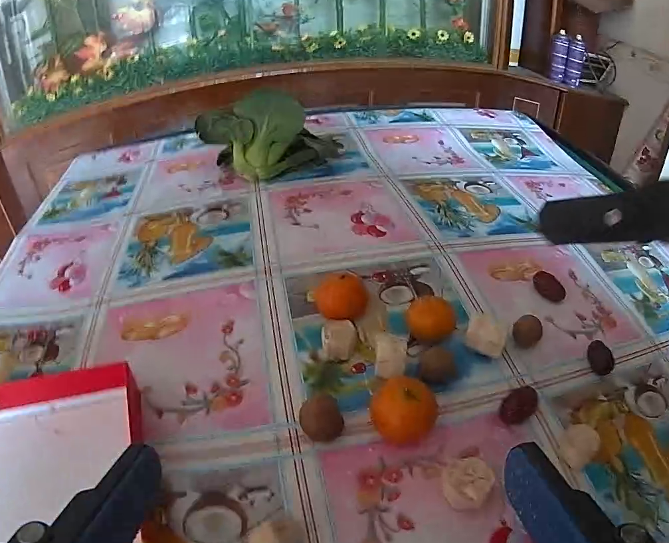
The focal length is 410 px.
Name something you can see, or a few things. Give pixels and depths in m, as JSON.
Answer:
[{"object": "brown round fruit", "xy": [321, 418], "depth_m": 0.198}, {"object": "green leafy vegetable", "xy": [263, 139], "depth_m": 0.425}]

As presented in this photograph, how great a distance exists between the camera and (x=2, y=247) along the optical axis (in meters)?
1.11

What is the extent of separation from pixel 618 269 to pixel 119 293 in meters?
0.45

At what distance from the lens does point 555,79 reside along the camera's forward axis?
128.9cm

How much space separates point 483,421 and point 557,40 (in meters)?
1.60

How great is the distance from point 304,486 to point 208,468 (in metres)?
0.05

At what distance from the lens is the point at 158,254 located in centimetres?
34.7

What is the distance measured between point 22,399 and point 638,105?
1.95 meters

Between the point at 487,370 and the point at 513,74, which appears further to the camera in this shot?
the point at 513,74

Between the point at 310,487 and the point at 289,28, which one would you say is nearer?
the point at 310,487

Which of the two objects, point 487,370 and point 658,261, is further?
point 658,261

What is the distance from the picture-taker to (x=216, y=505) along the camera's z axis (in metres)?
0.17

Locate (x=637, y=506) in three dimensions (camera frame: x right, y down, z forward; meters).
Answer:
(0.175, 0.124, 0.154)

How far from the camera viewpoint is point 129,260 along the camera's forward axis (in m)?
0.34

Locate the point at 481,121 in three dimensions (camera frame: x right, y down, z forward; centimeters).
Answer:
(23.6, -25.1, 60.8)

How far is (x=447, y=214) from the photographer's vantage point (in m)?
0.39

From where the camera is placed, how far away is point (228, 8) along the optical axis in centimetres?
107.6

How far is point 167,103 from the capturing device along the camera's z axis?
1.11m
